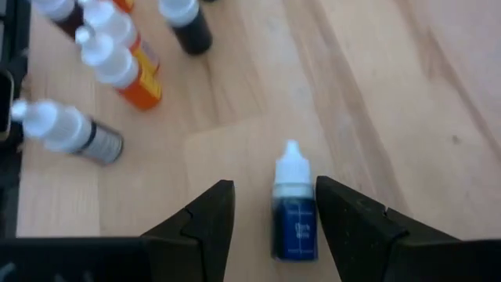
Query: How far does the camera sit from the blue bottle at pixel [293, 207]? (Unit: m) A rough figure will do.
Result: 0.10 metres
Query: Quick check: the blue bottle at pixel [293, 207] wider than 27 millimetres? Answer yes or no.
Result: no
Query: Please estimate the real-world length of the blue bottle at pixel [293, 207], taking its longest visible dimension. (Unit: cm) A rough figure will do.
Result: 5 centimetres
